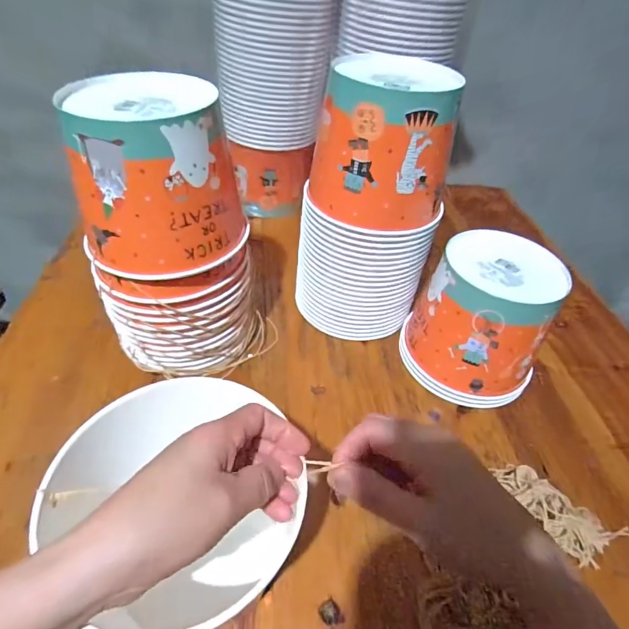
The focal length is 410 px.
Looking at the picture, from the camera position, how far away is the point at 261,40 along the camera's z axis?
0.565 meters

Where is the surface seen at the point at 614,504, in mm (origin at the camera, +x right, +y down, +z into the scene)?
(304, 192, 413)

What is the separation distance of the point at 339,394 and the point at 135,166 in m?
0.318

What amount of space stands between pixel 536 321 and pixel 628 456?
21.1cm

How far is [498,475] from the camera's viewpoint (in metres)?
0.419

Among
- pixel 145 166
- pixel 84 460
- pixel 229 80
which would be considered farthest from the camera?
pixel 229 80

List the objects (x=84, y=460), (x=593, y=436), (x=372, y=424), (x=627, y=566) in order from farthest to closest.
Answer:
(x=593, y=436), (x=627, y=566), (x=84, y=460), (x=372, y=424)

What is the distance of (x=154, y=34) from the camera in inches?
29.23

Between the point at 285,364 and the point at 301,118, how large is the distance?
0.377 metres

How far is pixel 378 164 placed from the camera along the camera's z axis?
39.5 centimetres

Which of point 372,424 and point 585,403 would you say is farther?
point 585,403

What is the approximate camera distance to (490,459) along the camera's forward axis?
0.440 metres

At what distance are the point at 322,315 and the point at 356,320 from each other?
48 millimetres

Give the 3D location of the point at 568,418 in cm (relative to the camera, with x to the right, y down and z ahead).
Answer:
(30.3, 12.5, 48.9)

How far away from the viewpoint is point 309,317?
1.849 ft

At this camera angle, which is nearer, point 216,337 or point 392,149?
point 392,149

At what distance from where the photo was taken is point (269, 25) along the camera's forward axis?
0.554 m

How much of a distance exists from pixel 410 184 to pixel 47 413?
452mm

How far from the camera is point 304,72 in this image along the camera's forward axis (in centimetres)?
58.1

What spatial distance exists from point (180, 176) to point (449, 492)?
305 millimetres

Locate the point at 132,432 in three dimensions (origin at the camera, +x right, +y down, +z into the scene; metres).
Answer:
(-0.132, 0.086, 0.295)

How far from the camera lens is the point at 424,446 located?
24.2 cm

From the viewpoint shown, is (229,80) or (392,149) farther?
(229,80)
